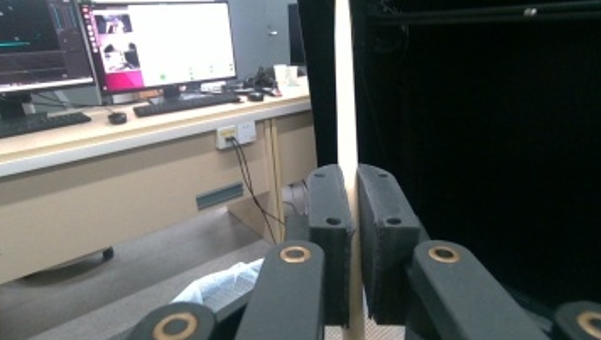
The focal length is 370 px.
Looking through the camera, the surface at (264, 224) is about 189.9 cm away.
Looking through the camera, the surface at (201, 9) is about 163.7 cm away.
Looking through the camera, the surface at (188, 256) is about 185.2 cm away.
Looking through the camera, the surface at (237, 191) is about 159.0 cm away.
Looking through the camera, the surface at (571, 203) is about 99.8 cm away.
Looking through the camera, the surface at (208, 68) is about 173.4 cm away.
